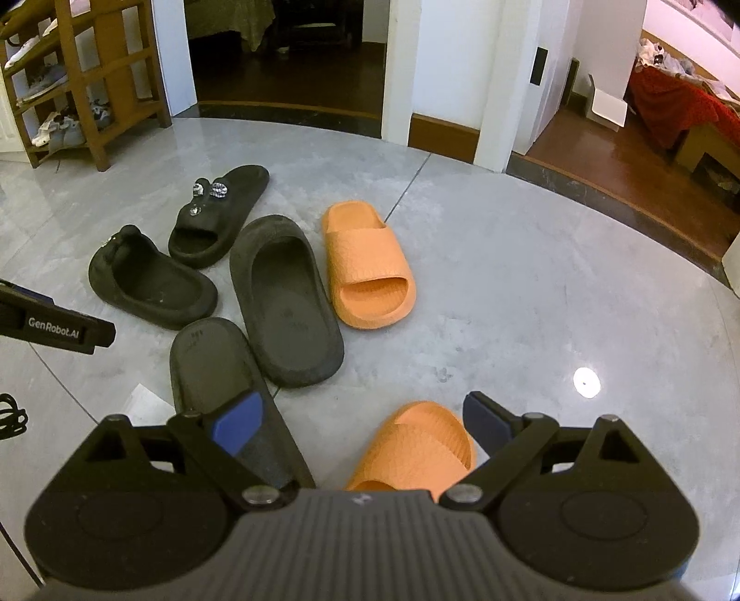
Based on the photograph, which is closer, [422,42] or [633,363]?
[633,363]

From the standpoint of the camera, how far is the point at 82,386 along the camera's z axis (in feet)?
1.07

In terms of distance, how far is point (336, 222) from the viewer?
0.48m

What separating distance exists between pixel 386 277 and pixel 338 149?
1.412 feet

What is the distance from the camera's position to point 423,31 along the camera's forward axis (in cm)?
49.8

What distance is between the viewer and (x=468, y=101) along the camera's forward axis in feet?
1.92

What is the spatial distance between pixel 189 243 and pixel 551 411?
52.0 cm

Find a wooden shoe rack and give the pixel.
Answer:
(69, 82)

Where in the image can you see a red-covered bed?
(675, 101)

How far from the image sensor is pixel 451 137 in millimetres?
653

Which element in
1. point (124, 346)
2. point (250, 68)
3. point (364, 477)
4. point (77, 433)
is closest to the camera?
point (364, 477)

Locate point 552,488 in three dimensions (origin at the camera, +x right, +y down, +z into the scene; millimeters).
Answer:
(35, 33, 51)

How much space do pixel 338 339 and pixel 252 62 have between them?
175.4cm

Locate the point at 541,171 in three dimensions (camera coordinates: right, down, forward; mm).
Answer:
(421, -328, 695)

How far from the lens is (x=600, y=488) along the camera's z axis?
0.05 meters

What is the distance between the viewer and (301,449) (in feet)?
1.02

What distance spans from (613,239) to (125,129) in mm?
1221

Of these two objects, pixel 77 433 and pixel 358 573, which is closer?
pixel 358 573

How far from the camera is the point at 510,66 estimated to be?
484 millimetres
